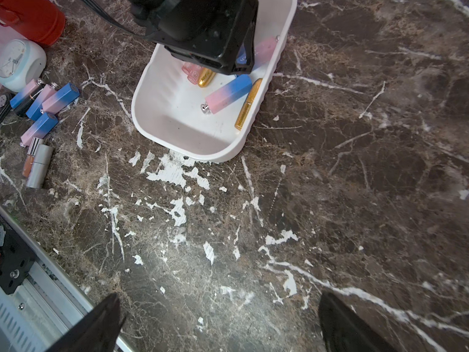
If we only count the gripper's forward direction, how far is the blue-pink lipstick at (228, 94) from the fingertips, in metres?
0.247 metres.
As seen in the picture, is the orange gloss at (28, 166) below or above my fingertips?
Above.
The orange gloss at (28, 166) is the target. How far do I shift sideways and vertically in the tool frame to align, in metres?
Left by 0.346 metres, down by 0.077 metres.
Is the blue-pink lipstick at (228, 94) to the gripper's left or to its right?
Right.
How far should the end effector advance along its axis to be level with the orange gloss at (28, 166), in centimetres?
27.0 centimetres.
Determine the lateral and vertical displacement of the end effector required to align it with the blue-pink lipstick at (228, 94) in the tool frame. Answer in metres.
Right by 0.012 metres, up by 0.043 metres.
